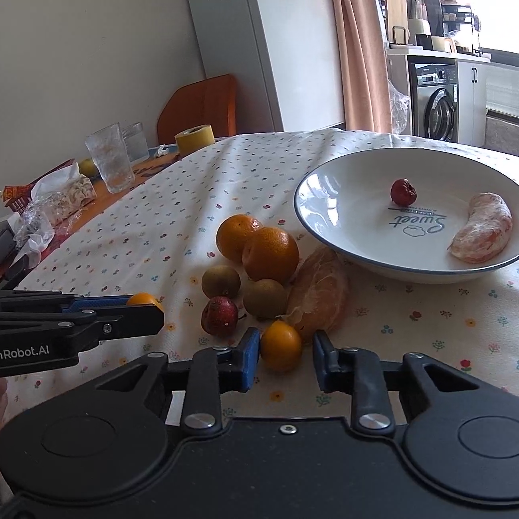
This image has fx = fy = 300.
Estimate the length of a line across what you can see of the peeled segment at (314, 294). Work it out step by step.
Physical span ≈ 3.7 cm
Endpoints: (292, 286), (345, 305)
Apparent span = √((345 − 292)² + (305 − 286)²) = 56 px
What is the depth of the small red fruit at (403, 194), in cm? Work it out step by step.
Physical span ≈ 2.5 cm
Endpoints: (394, 182), (411, 204)
Apparent span = √((411 − 394)² + (204 − 182)²) = 28 px
Depth = focal length × physical span ÷ apparent span = 300 × 2.5 ÷ 28 = 26.8 cm
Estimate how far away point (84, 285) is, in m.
0.267
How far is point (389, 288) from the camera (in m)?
0.196
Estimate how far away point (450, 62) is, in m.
1.407
